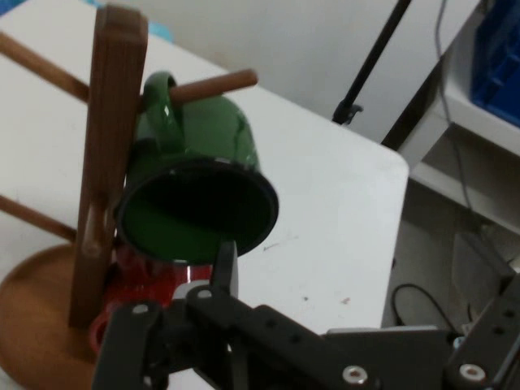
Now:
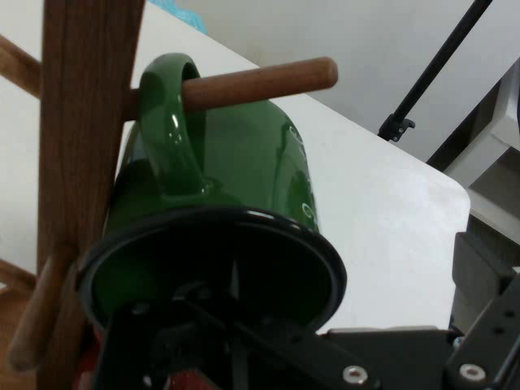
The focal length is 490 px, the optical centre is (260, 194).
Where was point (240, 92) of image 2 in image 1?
[202, 92]
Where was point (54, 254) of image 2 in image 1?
[94, 203]
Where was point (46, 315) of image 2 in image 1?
[99, 231]
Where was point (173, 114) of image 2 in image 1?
[165, 107]
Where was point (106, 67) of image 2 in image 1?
[126, 83]
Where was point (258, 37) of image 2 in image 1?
[221, 40]
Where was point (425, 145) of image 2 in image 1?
[379, 126]
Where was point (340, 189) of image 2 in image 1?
[297, 166]
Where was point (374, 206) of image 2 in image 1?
[327, 178]
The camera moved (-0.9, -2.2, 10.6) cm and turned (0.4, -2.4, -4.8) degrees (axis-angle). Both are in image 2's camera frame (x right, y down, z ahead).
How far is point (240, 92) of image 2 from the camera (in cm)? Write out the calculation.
In image 1: (202, 92)
Lens distortion: small
Without the rotation = (202, 92) rotated by (-0.4, 2.4, 4.8) degrees = (231, 92)
Disparity in x = 231 − 240 = -9 px, too small to triangulate
Estimated depth ≈ 13.8 cm
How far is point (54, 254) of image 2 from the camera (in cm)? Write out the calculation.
In image 1: (94, 203)
Lens distortion: small
Without the rotation = (94, 203) rotated by (-0.4, 2.4, 4.8) degrees = (116, 193)
Disparity in x = 116 − 54 = 62 px
Pixels from centre = 116 − 260 = -144 px
Depth = (focal length × move right − pixels from centre × move ahead) / disparity = (490 × (-0.9) − (-144) × 10.6) / 62 = (-441 − (-1526.4)) / 62 = 1085.4 / 62 = 17.5 cm
